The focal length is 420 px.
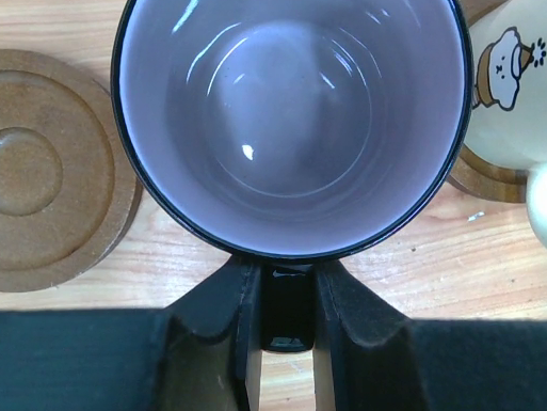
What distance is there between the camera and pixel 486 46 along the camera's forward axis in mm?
161

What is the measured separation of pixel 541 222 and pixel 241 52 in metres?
0.151

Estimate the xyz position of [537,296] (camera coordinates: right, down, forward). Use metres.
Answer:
(0.142, 0.049, 0.217)

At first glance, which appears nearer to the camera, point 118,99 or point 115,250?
point 118,99

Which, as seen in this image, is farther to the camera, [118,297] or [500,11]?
[118,297]

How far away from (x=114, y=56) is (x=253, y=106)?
0.052m

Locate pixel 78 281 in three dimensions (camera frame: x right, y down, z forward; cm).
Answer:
(-9.5, 3.7, 20.7)

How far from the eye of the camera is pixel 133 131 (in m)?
0.104

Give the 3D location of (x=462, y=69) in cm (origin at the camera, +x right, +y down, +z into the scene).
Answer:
(4.8, -3.5, 10.3)

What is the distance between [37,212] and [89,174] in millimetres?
30

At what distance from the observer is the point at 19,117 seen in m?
0.192

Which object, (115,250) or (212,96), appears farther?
(115,250)

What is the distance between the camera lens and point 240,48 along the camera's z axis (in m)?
0.135

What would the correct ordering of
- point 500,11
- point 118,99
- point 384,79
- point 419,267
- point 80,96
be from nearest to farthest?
point 118,99 → point 384,79 → point 500,11 → point 80,96 → point 419,267

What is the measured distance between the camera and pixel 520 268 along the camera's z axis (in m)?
0.216

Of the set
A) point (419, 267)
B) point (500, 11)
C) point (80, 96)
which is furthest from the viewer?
point (419, 267)

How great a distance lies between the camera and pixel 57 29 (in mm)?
197

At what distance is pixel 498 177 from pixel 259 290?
15.4cm

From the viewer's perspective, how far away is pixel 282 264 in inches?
4.28

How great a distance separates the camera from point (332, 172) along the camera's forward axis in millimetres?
143

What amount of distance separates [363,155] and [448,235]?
10.2cm

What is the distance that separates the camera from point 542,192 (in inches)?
7.18
